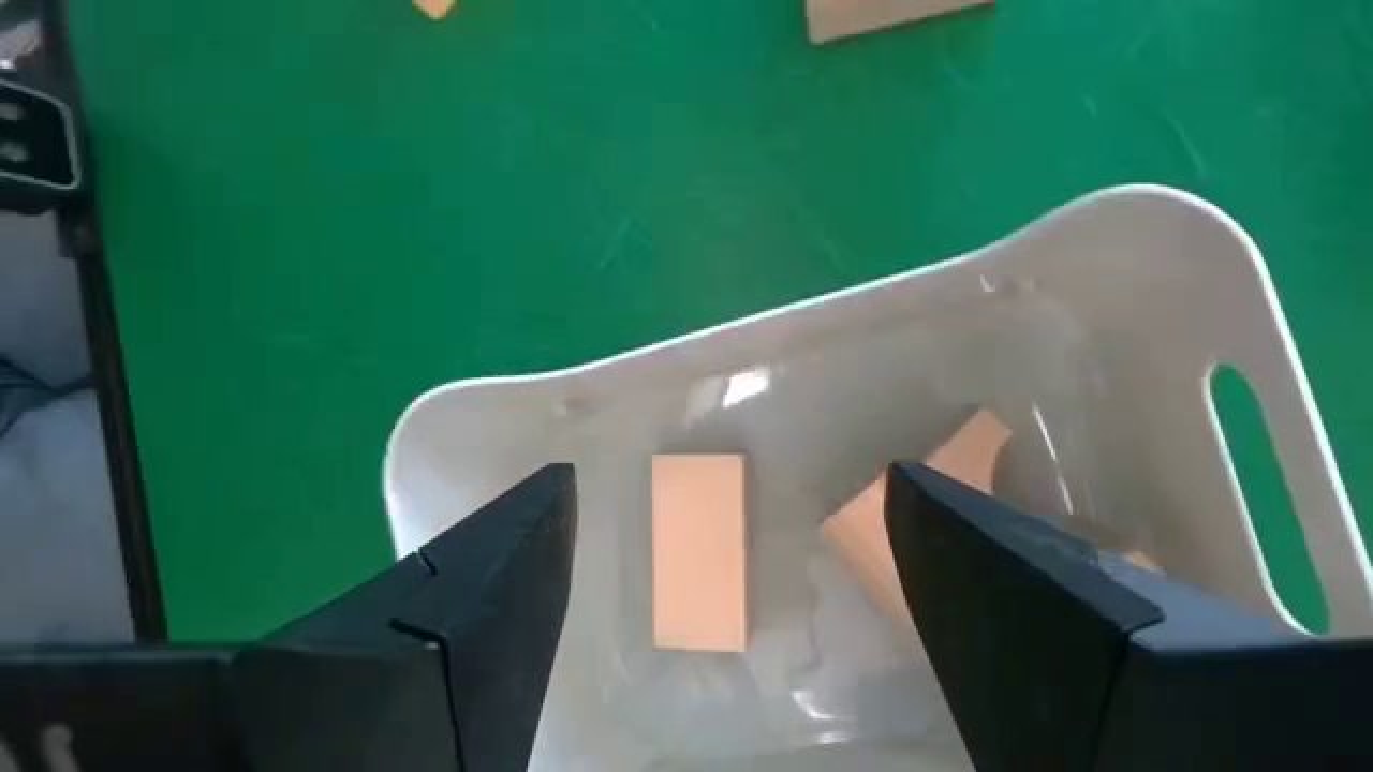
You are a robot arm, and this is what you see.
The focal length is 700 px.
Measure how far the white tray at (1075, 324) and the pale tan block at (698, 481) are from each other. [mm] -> That's roughly 121 mm.
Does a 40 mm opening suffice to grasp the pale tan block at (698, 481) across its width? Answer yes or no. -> yes
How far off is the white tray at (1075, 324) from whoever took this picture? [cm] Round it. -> I'd estimate 20 cm.
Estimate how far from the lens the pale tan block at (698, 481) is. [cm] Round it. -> The depth is 22 cm.
